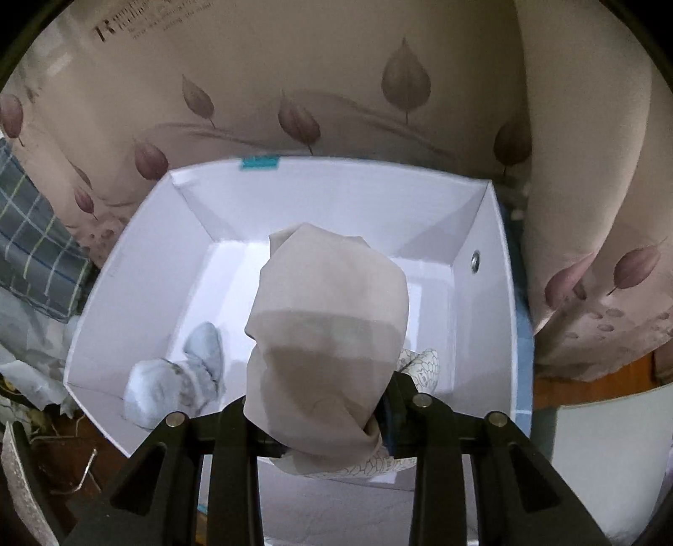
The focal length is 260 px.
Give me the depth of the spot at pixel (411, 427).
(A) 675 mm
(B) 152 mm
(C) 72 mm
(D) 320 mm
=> (C)
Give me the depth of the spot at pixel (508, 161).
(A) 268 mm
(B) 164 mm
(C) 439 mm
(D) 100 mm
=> (A)
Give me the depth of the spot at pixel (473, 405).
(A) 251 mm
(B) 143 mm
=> (B)
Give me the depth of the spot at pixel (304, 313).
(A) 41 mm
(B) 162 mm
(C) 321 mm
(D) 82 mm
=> (D)
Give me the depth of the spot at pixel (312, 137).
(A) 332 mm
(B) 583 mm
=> (A)
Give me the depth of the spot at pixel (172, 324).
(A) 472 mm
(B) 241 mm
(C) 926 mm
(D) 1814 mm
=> (B)
